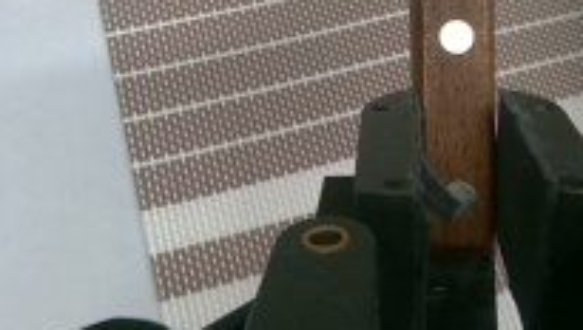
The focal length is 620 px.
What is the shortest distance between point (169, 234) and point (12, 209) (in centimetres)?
3.9

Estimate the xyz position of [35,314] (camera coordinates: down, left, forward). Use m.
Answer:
(0.035, 0.058, 0.157)

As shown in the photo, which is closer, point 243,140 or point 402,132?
point 402,132

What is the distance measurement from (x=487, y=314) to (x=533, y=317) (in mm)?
13

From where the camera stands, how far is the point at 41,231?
0.533ft

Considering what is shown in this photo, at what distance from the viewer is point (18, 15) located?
7.08 inches

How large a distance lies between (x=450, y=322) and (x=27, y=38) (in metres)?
0.141

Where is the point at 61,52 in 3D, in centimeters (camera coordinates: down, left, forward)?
(-3.0, 6.0, 17.6)

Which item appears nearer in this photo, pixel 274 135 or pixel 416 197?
pixel 416 197

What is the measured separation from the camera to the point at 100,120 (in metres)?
0.170

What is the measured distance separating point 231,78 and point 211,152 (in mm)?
21

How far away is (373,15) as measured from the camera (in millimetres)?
175

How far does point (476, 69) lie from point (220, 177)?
0.086 meters

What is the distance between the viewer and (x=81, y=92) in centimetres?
17.3

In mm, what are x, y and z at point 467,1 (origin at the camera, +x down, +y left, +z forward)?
(-26, -28, 95)

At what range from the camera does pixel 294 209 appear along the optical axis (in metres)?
0.160

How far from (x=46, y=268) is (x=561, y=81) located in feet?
0.468

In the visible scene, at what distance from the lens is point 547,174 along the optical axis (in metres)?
0.071

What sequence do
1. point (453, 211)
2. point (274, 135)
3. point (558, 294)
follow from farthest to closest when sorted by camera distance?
point (274, 135) > point (453, 211) > point (558, 294)

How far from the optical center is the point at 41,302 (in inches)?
6.21

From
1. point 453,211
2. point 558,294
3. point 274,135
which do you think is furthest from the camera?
point 274,135

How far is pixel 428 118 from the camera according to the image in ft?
0.315

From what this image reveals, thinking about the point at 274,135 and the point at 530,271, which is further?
the point at 274,135
